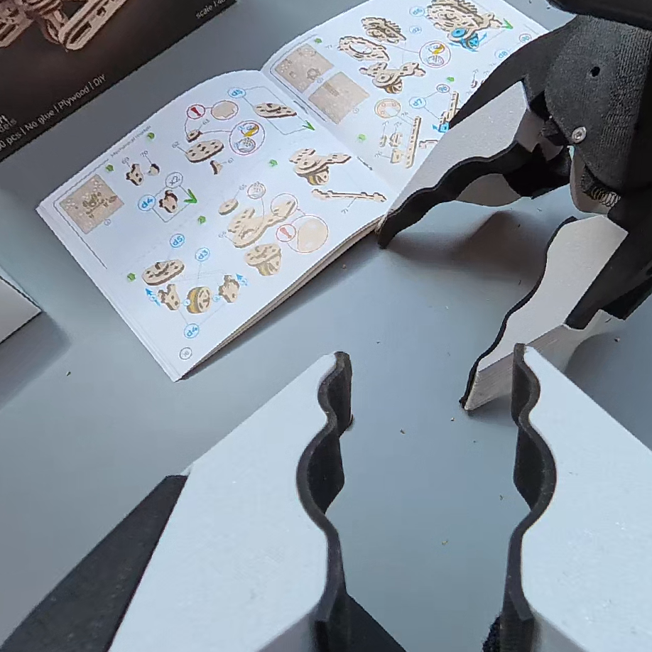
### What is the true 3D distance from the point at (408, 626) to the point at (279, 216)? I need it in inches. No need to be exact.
~8 in

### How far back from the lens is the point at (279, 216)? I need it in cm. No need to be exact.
The depth is 32 cm.

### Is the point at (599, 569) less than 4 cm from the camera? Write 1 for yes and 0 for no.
0

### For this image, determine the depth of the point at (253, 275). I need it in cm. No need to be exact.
31 cm or so.

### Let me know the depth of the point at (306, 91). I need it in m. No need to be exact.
Depth: 0.37 m.

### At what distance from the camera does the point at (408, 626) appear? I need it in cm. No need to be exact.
22 cm or so.

